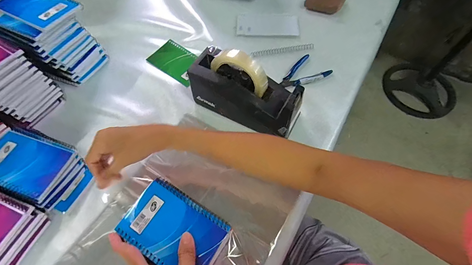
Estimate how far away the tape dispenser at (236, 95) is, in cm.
43.6
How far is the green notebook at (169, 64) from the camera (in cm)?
55.2
